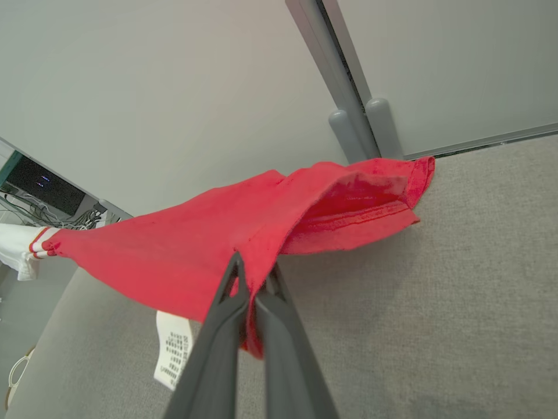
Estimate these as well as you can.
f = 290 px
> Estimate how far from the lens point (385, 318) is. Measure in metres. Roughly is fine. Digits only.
0.20
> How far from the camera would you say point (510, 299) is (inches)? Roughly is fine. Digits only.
7
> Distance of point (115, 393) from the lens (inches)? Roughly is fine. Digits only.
12
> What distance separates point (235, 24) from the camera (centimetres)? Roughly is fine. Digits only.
47
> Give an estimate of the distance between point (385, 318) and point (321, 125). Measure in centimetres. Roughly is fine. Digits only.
46
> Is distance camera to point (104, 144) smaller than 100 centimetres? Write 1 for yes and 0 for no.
1
